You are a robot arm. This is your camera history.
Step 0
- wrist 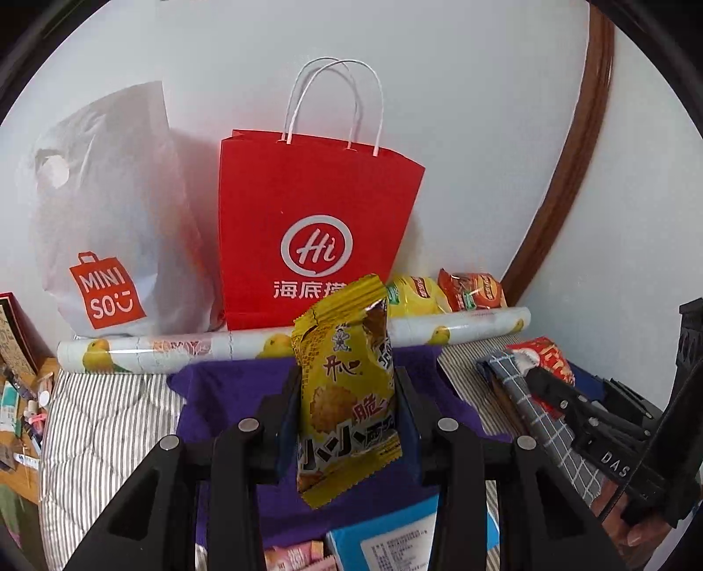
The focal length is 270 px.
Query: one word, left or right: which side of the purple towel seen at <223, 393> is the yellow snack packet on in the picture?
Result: right
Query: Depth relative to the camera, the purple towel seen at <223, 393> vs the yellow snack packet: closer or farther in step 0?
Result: farther
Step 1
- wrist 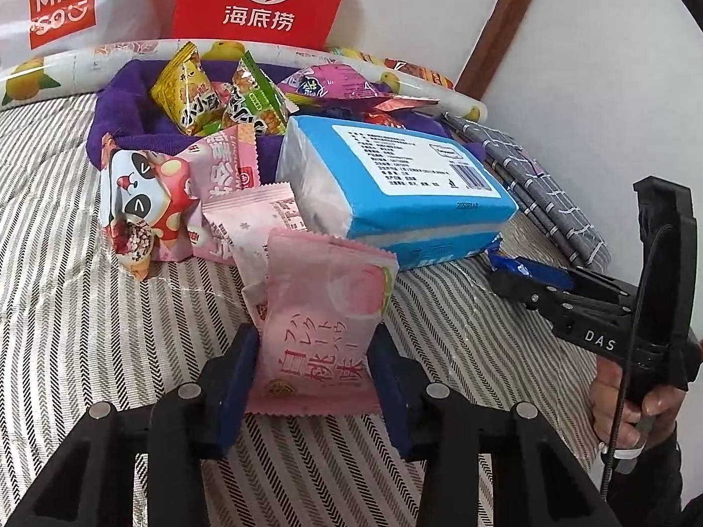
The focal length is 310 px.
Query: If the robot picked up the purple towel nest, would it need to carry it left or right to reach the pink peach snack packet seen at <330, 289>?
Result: right
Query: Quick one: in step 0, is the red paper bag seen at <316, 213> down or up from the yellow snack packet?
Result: up
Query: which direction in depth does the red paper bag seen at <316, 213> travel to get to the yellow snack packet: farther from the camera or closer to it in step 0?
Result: closer
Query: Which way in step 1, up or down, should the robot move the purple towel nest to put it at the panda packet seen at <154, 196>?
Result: down
